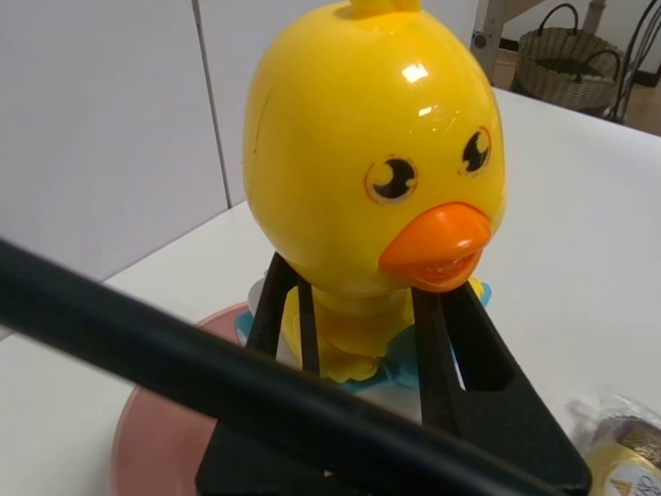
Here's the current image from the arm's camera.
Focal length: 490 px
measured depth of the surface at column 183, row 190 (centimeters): 39.2
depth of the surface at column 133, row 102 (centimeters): 32.7
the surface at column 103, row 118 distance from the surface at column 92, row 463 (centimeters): 21.2
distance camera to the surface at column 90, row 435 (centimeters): 27.7
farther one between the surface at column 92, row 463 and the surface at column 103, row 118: surface at column 103, row 118
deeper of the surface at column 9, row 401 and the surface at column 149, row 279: surface at column 149, row 279
